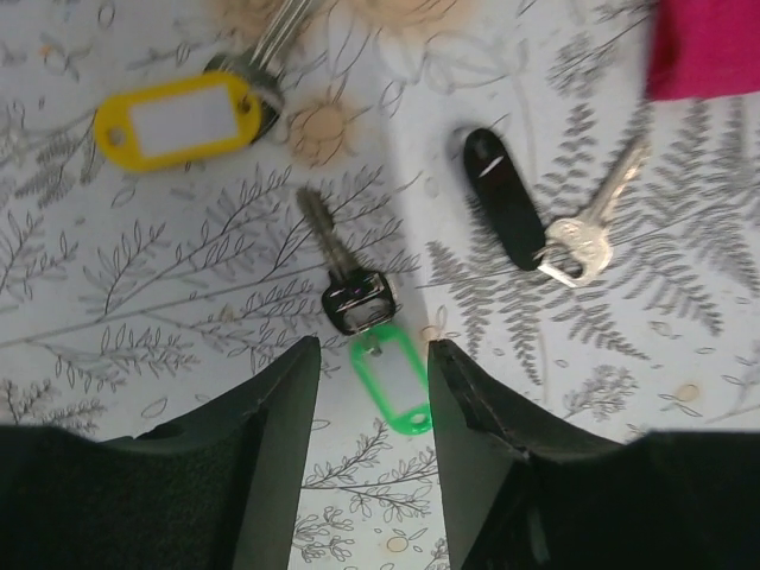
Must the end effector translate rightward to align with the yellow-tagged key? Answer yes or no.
no

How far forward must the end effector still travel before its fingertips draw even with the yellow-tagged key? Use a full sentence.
To be level with the yellow-tagged key, the gripper must still advance 4.2 centimeters.

